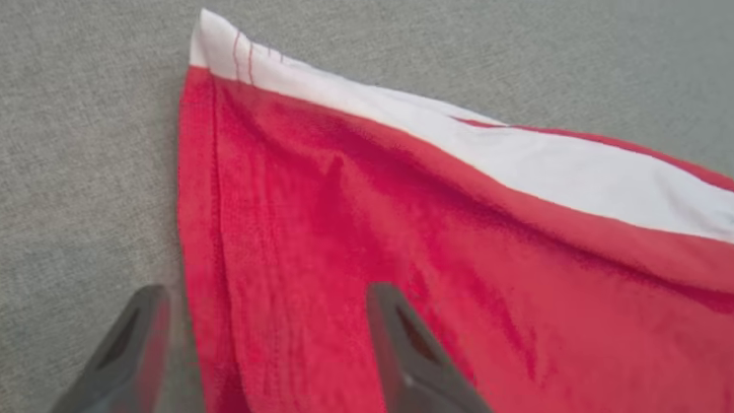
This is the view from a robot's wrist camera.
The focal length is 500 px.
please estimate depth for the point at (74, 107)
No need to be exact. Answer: Roughly 16 centimeters
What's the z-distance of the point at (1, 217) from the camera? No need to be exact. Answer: Roughly 13 centimeters
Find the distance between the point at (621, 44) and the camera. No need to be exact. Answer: Roughly 35 centimeters
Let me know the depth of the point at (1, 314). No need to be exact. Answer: Roughly 13 centimeters
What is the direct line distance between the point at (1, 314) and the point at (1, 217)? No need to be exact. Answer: Roughly 3 centimeters
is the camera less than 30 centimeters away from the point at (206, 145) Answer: Yes
